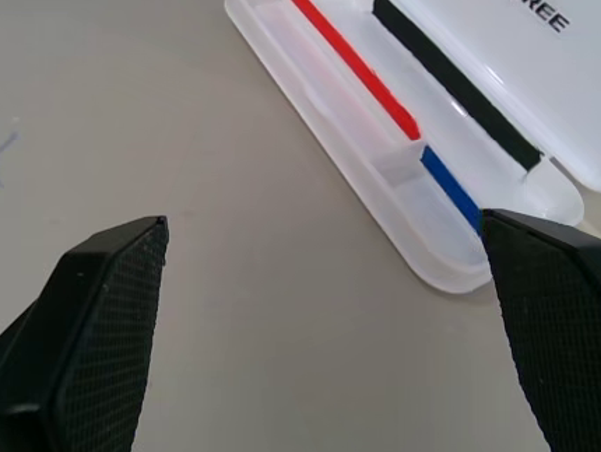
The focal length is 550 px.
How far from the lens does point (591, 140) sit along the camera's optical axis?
0.23 metres

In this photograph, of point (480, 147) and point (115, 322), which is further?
point (480, 147)

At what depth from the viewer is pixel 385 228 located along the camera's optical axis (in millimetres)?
224

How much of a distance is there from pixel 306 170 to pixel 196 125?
51 mm

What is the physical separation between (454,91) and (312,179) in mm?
95

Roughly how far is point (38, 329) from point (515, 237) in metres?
0.07

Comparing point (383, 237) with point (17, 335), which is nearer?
point (17, 335)

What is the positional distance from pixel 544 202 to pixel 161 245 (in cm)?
19.9

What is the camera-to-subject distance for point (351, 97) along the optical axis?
0.26 meters

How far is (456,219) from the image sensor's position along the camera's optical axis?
236 millimetres

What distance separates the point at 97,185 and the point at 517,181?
18.3cm

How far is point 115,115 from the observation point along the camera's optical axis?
0.23 meters

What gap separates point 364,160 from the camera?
8.85 inches

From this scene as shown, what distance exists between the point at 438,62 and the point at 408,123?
0.162 ft

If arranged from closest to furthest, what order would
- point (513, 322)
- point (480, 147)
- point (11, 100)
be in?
point (513, 322) → point (11, 100) → point (480, 147)

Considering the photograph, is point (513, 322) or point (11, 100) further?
point (11, 100)

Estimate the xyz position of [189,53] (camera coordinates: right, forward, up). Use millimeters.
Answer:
(-54, 260, 83)

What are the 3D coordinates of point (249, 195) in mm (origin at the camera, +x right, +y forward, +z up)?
(-20, 220, 13)

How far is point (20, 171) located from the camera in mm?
202

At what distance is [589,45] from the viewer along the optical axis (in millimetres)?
216

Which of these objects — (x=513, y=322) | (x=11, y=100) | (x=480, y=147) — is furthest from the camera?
(x=480, y=147)

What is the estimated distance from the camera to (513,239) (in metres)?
0.09

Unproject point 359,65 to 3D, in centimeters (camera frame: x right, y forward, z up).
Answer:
(2.9, 26.7, 7.9)
